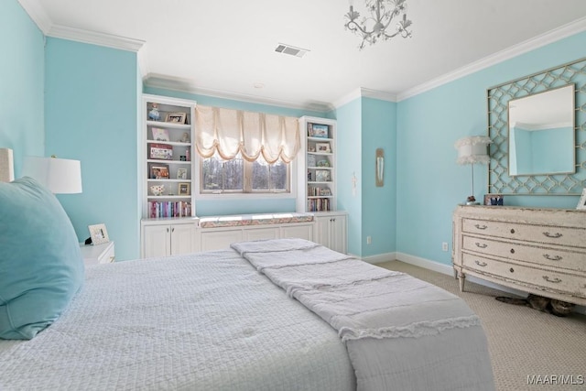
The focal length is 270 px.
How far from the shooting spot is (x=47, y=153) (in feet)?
8.60

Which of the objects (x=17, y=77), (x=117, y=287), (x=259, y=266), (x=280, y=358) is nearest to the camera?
(x=280, y=358)

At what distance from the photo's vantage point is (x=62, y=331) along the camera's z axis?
863mm

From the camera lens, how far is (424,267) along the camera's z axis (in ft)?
13.2

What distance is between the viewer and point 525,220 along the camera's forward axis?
245cm

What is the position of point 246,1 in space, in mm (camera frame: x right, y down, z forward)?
(-381, -1598, 2242)

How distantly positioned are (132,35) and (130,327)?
2946mm

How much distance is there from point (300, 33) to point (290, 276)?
241 cm

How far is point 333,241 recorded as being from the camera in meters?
4.40

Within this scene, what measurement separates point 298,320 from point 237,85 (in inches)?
148

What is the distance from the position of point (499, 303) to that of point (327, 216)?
2.35m

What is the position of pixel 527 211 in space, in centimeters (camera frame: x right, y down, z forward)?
(210, 15, 244)

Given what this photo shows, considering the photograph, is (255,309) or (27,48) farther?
(27,48)

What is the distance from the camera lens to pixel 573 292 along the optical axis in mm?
2137

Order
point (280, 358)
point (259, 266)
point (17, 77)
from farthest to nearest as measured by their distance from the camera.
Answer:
1. point (17, 77)
2. point (259, 266)
3. point (280, 358)

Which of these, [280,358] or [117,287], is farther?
[117,287]

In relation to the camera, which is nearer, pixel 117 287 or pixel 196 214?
pixel 117 287

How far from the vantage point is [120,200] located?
9.37ft

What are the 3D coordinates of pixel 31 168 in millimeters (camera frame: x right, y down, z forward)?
(-1851, -194, 1929)

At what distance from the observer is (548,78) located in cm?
276

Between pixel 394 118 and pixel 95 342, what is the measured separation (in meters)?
4.67

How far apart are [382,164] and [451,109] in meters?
1.20

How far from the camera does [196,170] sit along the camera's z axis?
400 cm
